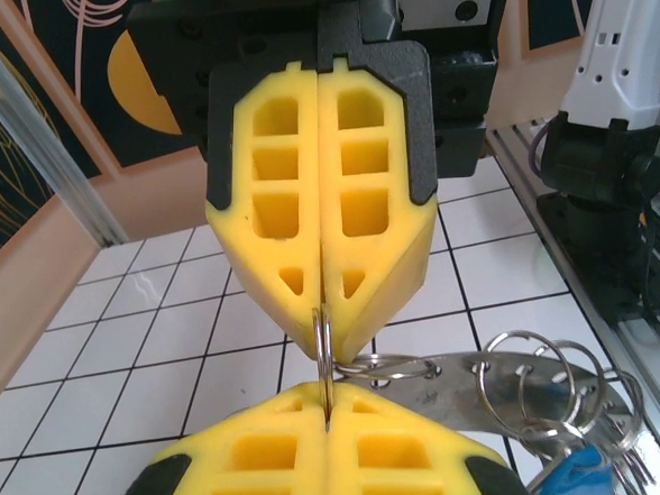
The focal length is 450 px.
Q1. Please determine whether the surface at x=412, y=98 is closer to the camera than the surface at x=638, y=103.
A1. Yes

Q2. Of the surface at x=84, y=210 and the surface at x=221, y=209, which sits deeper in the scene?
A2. The surface at x=84, y=210

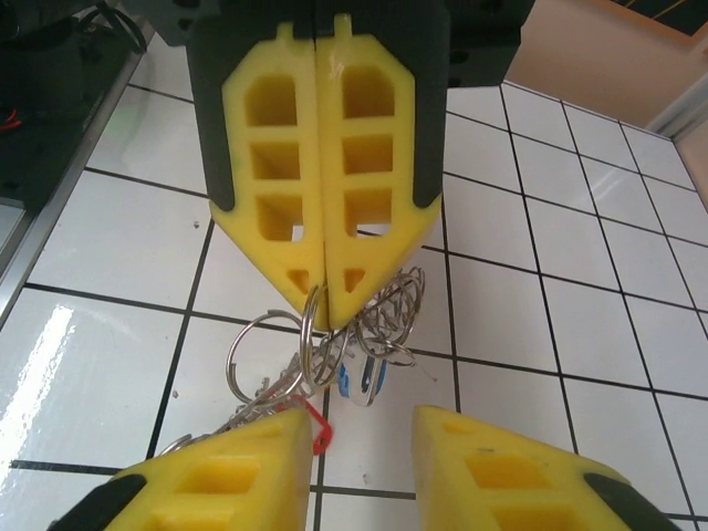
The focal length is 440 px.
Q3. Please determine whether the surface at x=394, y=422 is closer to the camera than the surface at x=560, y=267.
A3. Yes

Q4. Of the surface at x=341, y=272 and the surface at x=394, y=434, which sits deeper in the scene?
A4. The surface at x=394, y=434

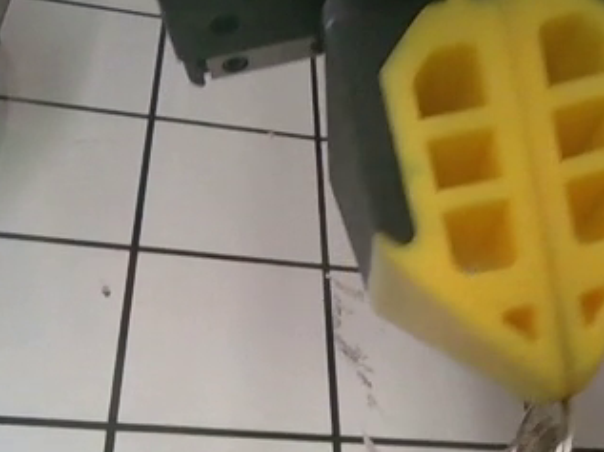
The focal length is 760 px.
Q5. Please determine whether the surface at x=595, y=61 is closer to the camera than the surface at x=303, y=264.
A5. Yes

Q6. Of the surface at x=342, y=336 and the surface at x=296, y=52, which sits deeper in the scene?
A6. The surface at x=342, y=336

